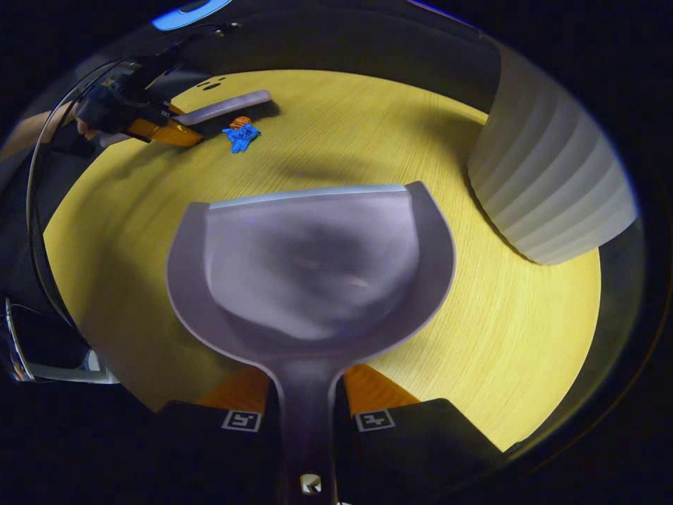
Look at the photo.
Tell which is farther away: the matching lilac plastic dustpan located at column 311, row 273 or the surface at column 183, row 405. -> The matching lilac plastic dustpan located at column 311, row 273.
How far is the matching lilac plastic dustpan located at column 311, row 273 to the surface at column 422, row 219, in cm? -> 9.5 centimeters.
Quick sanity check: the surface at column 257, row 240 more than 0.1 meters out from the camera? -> Yes.
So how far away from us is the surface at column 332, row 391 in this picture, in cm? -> 8.8 centimeters.
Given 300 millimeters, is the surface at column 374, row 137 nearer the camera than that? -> Yes.
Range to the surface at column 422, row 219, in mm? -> 161 millimeters.
